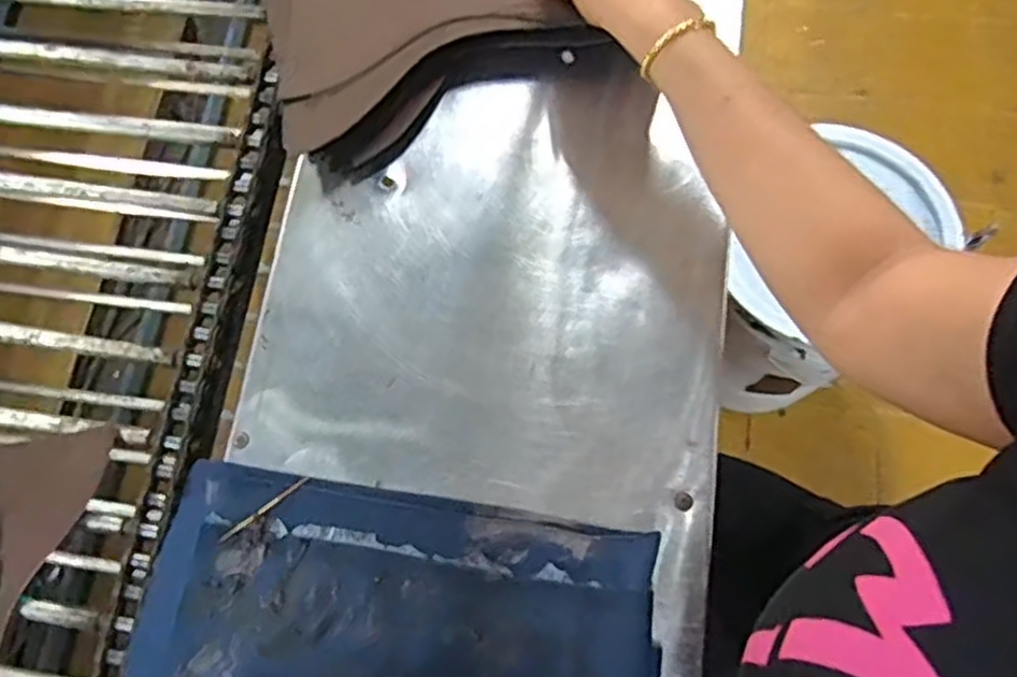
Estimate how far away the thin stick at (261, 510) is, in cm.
46.5
